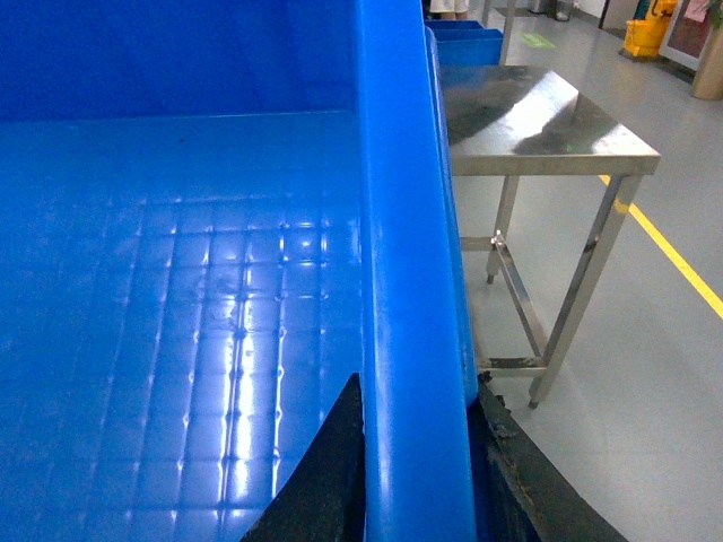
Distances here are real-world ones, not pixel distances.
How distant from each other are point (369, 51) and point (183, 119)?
0.24m

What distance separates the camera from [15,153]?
288 mm

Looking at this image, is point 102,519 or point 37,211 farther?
point 37,211

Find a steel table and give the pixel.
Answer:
[542,123]

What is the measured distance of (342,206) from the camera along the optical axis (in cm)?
26.5

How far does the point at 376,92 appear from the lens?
0.10m

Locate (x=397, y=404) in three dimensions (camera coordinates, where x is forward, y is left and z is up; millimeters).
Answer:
(72, -4, -20)

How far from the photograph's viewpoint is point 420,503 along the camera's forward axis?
0.213ft

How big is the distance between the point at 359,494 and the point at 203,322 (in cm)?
19.2

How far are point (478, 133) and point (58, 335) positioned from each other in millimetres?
786

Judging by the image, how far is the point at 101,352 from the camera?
0.24m

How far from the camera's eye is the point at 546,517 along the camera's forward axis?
0.06 m

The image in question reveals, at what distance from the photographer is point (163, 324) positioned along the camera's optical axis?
243 mm

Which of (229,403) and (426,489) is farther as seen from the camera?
(229,403)

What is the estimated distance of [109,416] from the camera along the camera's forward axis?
0.22 m

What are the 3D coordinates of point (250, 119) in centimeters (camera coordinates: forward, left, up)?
(29.8, 8.0, 10.6)

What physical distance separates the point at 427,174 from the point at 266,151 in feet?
0.72
